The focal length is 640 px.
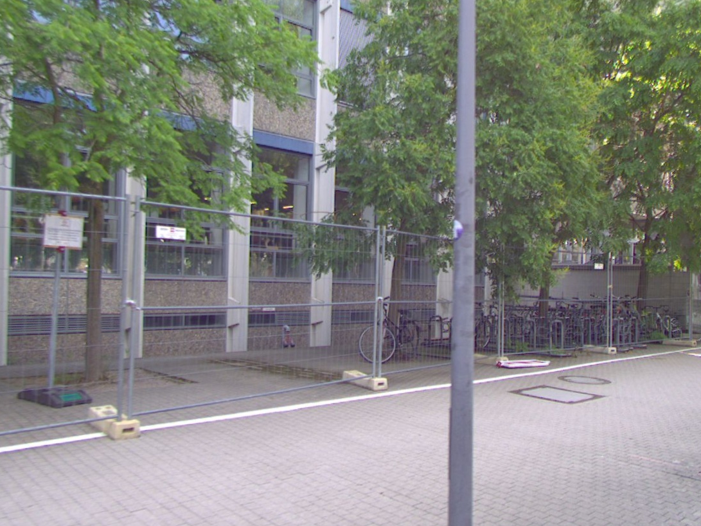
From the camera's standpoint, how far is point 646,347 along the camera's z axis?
14.2 metres

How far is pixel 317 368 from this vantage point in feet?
32.1

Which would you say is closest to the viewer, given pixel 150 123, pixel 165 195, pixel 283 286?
pixel 150 123

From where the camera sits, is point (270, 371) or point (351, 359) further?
point (351, 359)

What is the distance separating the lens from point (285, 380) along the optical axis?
8.36 m

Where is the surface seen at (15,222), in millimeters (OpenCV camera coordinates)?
(-8100, -934, 15351)

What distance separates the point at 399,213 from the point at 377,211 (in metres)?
0.30

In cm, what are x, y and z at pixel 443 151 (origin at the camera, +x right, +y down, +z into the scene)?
(133, -154, 924)

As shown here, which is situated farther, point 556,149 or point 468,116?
point 556,149

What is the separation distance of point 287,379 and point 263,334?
8.15 meters

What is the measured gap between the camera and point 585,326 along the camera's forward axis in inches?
544

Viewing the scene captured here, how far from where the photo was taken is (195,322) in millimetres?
17309

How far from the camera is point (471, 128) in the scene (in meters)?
2.89

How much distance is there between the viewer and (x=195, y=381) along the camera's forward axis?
8.31m

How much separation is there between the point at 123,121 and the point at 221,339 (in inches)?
413

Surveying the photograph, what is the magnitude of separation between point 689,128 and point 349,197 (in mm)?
7593

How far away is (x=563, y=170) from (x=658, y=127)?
6.90 m

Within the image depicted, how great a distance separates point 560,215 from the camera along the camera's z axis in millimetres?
11411

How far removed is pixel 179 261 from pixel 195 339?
1.85 metres

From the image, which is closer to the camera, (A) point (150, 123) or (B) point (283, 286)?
(A) point (150, 123)

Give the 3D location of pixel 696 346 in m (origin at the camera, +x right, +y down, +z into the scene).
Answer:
(7.72, 1.80, 14.32)

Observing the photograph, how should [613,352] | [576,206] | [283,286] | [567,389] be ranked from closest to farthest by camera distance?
[567,389] < [576,206] < [613,352] < [283,286]

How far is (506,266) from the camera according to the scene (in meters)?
10.8
